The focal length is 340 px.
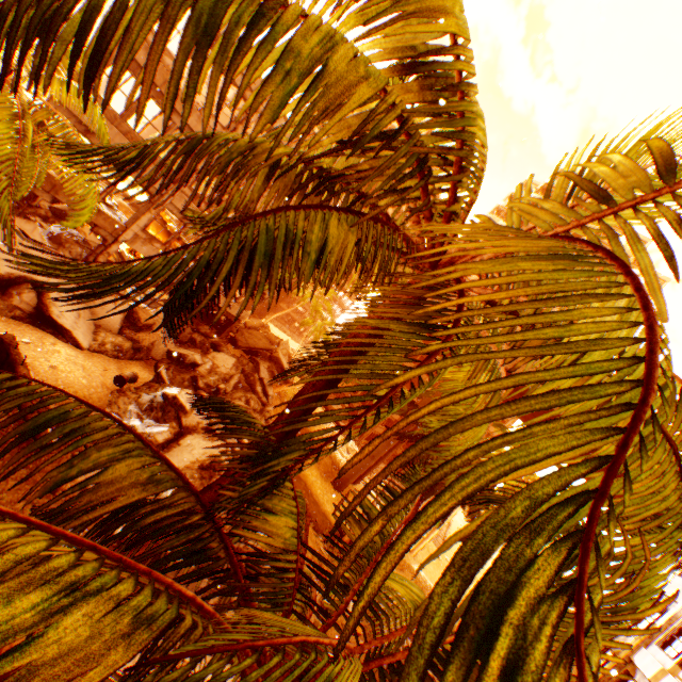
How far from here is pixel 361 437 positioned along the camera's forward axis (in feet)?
149

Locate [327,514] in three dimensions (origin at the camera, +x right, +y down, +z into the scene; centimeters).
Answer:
(-103, 1336, 2631)

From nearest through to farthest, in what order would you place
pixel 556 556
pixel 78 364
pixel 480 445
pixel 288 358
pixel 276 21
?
pixel 556 556
pixel 480 445
pixel 276 21
pixel 78 364
pixel 288 358

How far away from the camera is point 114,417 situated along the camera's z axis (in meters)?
2.21

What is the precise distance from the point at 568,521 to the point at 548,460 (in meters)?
0.34

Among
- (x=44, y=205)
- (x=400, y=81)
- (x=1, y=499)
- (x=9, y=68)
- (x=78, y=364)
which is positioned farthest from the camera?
(x=44, y=205)

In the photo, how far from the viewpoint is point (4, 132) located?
7293 millimetres

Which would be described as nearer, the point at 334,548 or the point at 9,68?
the point at 9,68

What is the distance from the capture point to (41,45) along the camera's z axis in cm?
219

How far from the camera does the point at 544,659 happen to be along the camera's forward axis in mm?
740

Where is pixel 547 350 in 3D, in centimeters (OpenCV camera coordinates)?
(78, 3, 129)

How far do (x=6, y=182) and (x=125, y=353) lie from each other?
9.74 metres

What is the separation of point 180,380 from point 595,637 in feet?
63.1

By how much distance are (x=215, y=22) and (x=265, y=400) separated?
70.8 ft

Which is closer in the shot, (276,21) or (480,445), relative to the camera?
(480,445)

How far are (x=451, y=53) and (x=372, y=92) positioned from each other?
630mm

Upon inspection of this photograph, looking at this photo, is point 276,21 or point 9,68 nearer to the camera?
point 276,21

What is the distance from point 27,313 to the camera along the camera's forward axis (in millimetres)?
12406

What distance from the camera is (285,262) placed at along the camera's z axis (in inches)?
92.9

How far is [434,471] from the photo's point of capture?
1105 mm

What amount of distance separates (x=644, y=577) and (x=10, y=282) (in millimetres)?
17360

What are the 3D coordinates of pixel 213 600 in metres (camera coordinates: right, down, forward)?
(-3.75, 7.64, 10.04)

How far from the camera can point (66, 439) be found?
80.2 inches
